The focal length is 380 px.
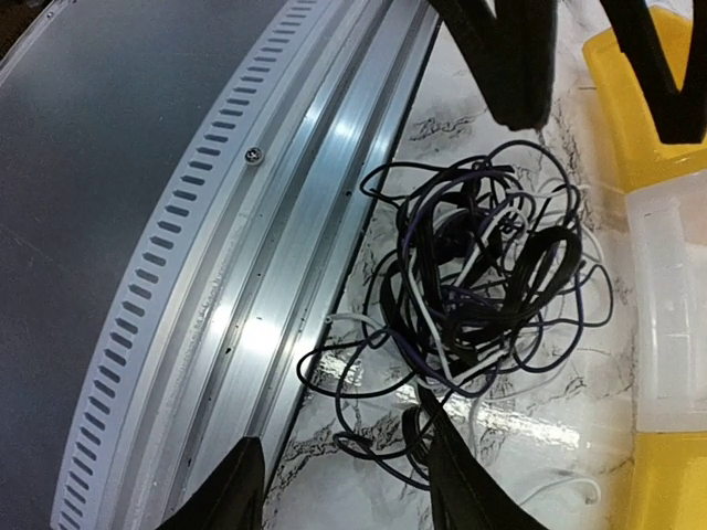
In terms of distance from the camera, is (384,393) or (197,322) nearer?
(384,393)

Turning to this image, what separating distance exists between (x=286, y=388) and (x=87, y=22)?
455 mm

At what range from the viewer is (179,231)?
0.210 metres

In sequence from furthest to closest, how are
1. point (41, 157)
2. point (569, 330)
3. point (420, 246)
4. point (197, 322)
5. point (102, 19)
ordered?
point (102, 19) → point (41, 157) → point (197, 322) → point (569, 330) → point (420, 246)

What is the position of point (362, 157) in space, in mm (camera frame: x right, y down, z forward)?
(11, -60, 213)

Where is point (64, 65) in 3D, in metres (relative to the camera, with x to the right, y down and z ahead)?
(-0.294, -0.207, 0.288)

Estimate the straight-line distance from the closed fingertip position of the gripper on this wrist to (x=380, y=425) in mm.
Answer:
78

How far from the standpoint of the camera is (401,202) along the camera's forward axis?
199mm

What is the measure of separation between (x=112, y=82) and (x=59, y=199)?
0.376 feet

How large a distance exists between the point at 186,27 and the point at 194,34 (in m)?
0.021

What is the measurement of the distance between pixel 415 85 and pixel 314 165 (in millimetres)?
87

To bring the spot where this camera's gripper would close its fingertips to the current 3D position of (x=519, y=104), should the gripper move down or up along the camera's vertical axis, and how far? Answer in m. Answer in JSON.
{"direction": "up", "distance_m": 0.082}

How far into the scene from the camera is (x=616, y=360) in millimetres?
162

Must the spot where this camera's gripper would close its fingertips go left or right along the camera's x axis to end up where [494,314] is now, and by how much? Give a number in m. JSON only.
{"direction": "right", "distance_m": 0.047}

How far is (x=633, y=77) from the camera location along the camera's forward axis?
0.532ft

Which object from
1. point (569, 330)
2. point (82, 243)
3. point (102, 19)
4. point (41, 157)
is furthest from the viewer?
point (102, 19)

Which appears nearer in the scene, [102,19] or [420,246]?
[420,246]

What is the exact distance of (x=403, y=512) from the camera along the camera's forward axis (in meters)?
0.151

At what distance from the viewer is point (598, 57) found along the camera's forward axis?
0.184m

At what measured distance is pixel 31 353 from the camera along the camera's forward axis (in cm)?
19.5

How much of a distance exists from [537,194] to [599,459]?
14.8 centimetres

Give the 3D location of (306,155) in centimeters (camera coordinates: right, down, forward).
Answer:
(-2.2, -6.3, 21.7)

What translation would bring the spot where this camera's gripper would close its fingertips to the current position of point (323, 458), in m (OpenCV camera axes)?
(-0.011, 0.040, 0.069)

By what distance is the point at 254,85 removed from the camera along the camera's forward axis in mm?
240

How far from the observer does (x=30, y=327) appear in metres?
0.201

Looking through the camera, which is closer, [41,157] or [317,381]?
[317,381]

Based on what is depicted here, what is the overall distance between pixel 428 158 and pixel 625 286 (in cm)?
13.6
